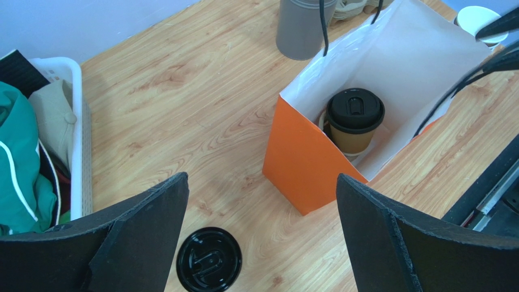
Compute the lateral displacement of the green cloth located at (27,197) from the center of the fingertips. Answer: Laterally, the green cloth located at (27,197) lies away from the gripper tips by 0.289 meters left.
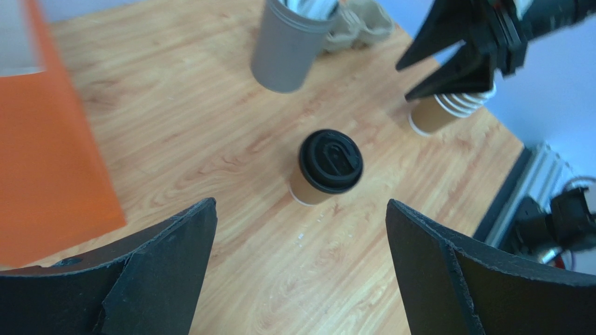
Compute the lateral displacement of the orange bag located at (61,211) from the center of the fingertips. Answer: Laterally, the orange bag located at (61,211) lies away from the gripper tips by 0.212 meters left.
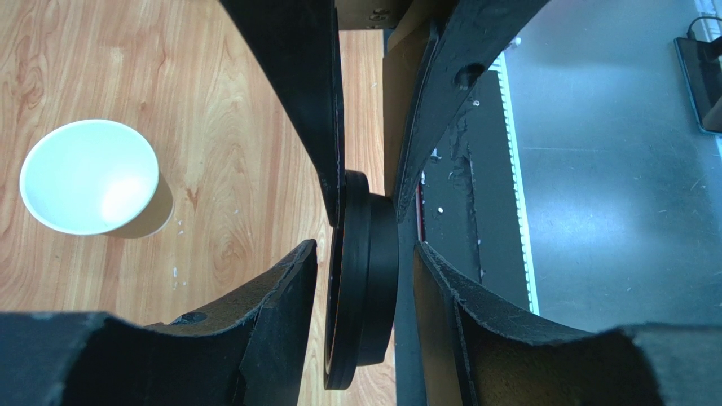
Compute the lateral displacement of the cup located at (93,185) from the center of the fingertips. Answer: Laterally, the cup located at (93,185) lies away from the gripper tips by 0.243 meters left.
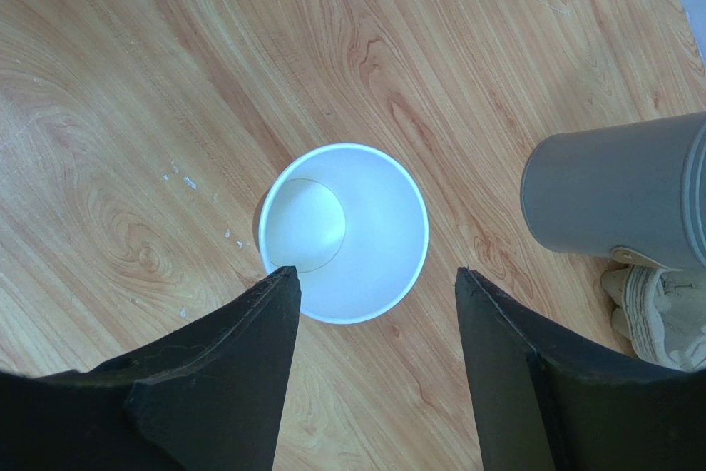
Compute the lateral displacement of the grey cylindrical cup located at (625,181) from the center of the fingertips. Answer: Laterally, the grey cylindrical cup located at (625,181) lies away from the gripper tips by 0.162 meters right.
